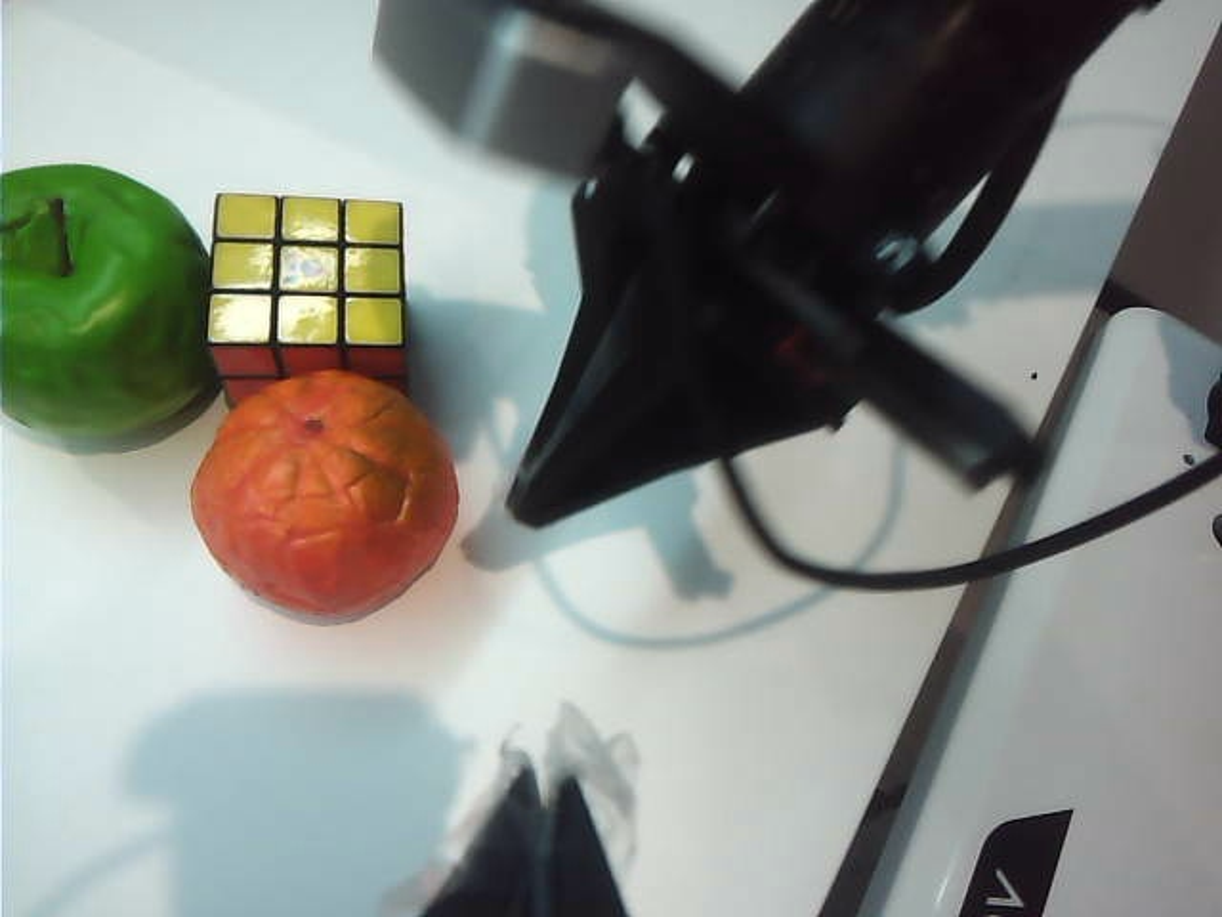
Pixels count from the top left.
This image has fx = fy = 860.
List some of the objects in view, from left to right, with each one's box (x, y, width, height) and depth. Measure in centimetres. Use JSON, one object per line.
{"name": "orange persimmon fruit", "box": [191, 371, 267, 248], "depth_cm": 23.3}
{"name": "rubik's cube", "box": [208, 193, 199, 210], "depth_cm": 26.8}

